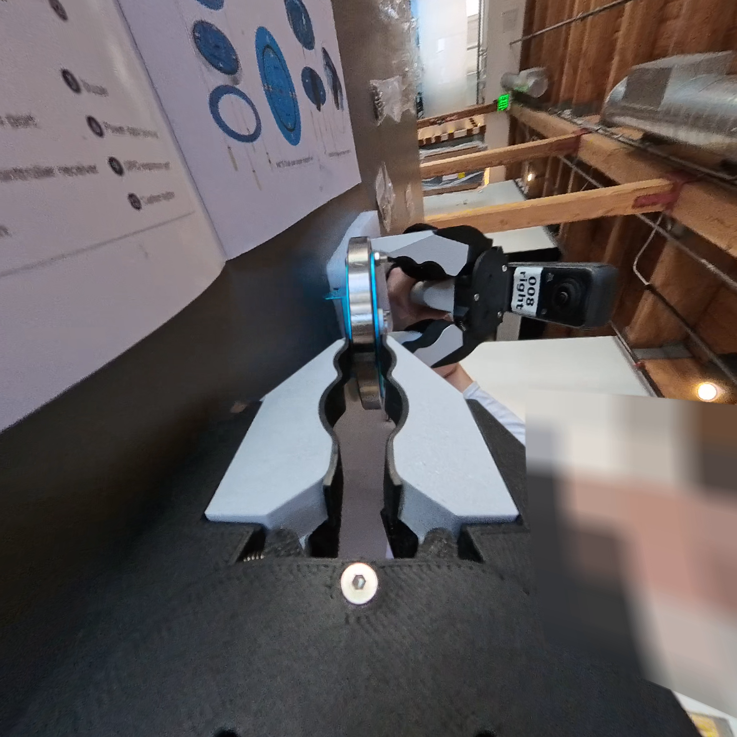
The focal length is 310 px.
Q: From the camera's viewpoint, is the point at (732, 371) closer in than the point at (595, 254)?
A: Yep.
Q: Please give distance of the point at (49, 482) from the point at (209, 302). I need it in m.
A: Close to 0.06 metres.
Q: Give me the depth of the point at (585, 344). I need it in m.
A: Around 3.47 metres.
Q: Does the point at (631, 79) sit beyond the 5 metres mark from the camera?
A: Nope.
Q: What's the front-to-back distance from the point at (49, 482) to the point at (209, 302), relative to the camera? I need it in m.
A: 0.04 metres.
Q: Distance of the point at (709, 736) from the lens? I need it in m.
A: Depth: 1.22 metres.
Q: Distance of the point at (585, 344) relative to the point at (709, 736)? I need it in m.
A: Around 3.03 metres, point to point.
